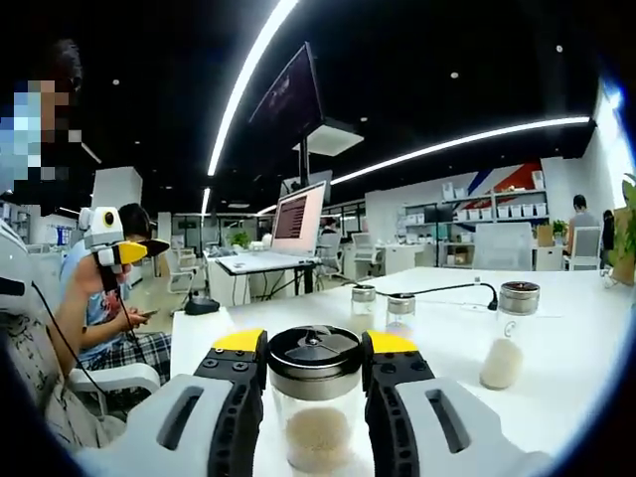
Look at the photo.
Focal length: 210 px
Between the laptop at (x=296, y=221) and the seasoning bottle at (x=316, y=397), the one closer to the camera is the seasoning bottle.
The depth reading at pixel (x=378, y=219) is 537.7 cm.
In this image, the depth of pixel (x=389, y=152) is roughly 399.1 cm.
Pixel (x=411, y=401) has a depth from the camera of 4.2 cm.
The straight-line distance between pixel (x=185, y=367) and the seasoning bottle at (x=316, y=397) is 26.6 cm.
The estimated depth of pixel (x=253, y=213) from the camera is 525.1 cm.
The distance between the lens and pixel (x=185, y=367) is 22.0 cm.
